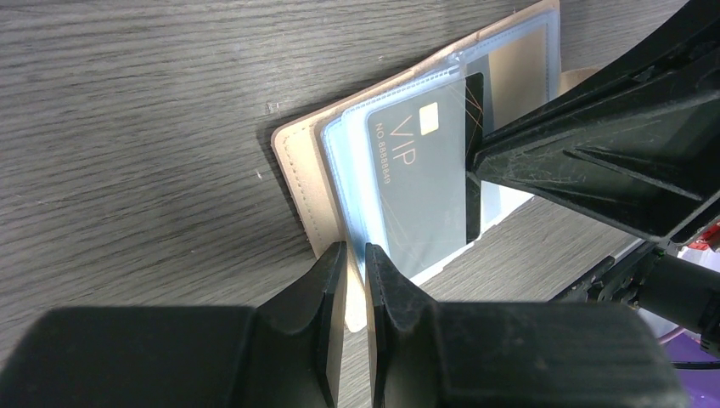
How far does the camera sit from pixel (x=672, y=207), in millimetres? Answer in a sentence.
Pixel (x=672, y=207) has a depth from the camera of 144 mm.
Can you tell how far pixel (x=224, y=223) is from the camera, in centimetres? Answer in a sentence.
Pixel (x=224, y=223) appears at a camera distance of 12.3 cm.
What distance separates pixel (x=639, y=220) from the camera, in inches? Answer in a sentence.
In camera coordinates, pixel (x=639, y=220) has a depth of 5.9 in.
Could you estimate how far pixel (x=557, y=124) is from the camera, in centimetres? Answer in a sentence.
From where the picture was taken, pixel (x=557, y=124) is about 14.2 cm away.
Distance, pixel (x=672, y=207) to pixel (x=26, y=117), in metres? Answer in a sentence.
The 3D distance between pixel (x=672, y=207) and pixel (x=26, y=117) comes to 0.213 m.
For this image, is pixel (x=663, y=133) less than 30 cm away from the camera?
Yes
